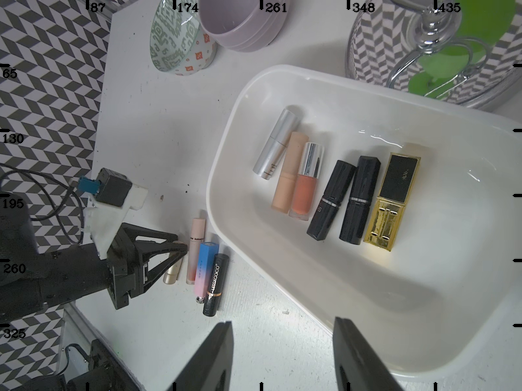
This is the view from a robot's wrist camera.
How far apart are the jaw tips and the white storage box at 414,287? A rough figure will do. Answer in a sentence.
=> Distance is 15 centimetres.
